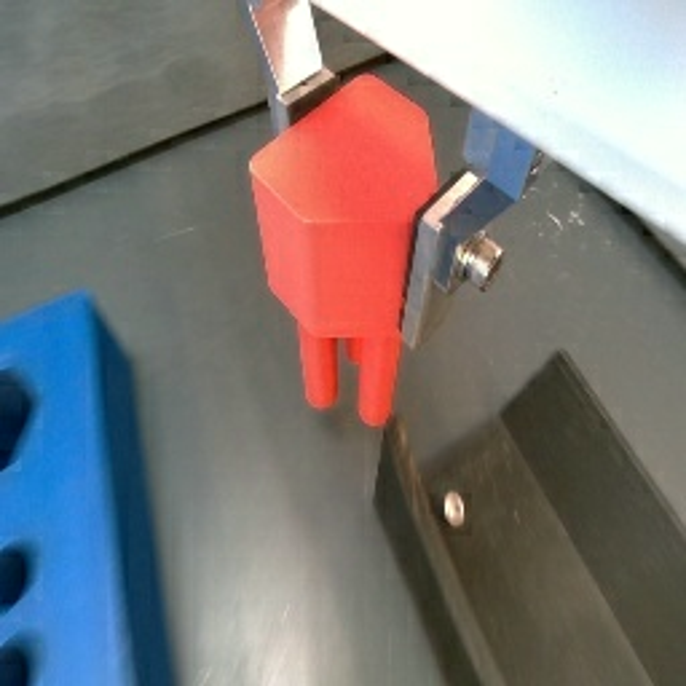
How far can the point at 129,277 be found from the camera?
0.275m

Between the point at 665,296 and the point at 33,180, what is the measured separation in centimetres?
43.1

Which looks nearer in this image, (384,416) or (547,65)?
(547,65)

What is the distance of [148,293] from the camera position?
269 millimetres

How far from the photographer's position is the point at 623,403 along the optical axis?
23.3 cm

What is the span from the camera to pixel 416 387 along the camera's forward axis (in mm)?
239

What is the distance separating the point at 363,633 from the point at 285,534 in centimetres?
5.0

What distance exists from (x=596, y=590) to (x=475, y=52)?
0.193m

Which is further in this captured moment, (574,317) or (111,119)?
(111,119)

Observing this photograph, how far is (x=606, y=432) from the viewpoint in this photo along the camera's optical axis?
18.8 centimetres

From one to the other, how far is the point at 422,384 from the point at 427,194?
5.08 inches

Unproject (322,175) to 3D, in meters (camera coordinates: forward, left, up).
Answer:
(0.128, 0.004, 0.039)

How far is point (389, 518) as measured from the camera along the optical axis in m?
0.187

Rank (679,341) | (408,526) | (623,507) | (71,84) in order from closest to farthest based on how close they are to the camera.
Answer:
(408,526), (623,507), (679,341), (71,84)

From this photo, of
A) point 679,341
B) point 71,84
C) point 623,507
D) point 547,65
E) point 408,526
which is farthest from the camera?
point 71,84

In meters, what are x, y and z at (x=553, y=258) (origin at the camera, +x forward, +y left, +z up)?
(0.275, -0.144, 0.043)

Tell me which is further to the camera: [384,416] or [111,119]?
[111,119]

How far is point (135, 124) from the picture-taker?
0.311 meters

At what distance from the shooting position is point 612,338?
249mm

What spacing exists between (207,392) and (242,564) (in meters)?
0.076

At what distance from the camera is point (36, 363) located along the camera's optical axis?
0.192 m

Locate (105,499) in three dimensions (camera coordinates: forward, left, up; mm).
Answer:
(166, 91, -46)

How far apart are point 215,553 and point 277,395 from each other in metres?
0.070
